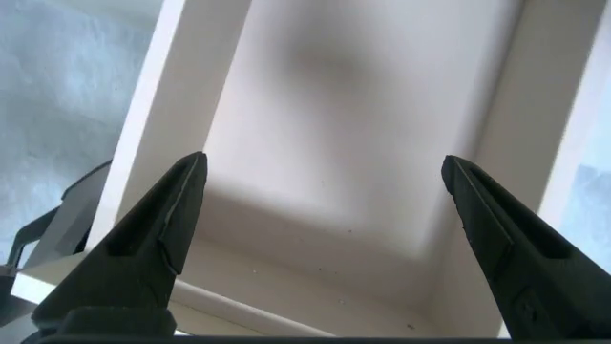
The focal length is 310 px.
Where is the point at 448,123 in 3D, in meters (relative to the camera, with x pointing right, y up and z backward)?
(0.163, 0.053, -0.352)

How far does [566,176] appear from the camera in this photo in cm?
22.2

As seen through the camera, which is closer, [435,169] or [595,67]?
[595,67]

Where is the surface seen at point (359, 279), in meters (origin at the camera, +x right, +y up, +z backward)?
(0.062, -0.124, -0.353)

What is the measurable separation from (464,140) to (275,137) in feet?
0.70

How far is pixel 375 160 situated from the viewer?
0.36 metres

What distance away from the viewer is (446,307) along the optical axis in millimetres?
308

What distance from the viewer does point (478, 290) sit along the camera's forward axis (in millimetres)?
264

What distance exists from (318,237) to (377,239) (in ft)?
0.22

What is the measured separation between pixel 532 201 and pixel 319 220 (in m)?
0.20

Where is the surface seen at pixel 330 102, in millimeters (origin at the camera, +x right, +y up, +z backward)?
(31, 79, -363)

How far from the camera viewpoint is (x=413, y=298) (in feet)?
1.15

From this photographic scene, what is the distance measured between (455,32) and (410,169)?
15.8cm

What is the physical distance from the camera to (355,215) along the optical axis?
36.0cm

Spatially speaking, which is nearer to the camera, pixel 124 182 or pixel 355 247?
pixel 124 182

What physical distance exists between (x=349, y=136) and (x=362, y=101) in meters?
0.04

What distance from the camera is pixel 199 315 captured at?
0.23 metres

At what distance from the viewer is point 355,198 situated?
36.1 centimetres

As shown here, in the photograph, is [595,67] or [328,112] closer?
[595,67]

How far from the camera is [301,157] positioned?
0.37 m

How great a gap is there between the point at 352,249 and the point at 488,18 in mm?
303
